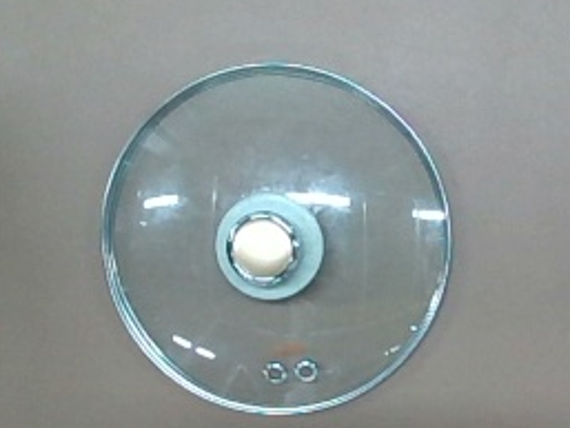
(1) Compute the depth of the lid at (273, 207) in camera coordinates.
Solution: About 55.9 cm.
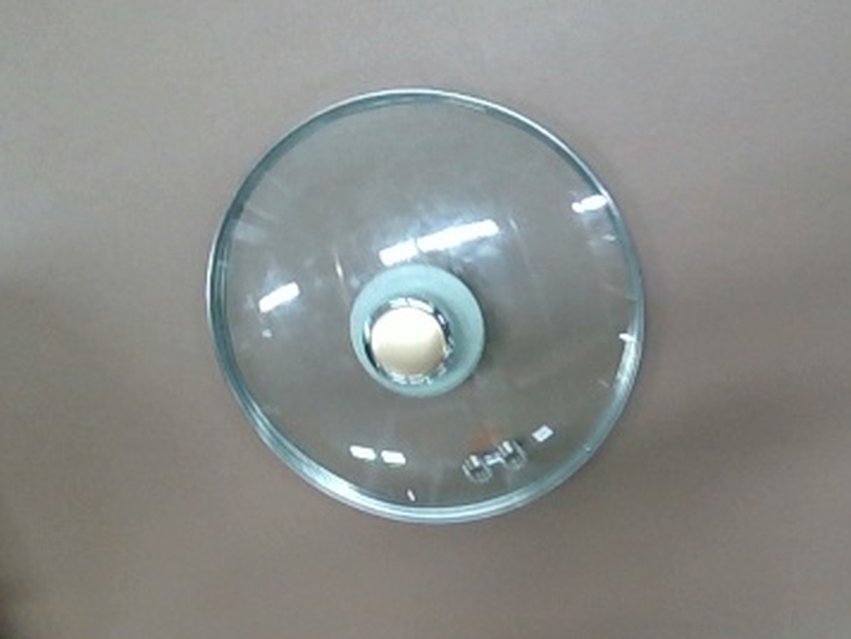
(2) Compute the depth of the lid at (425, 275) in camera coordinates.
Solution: About 47.6 cm.
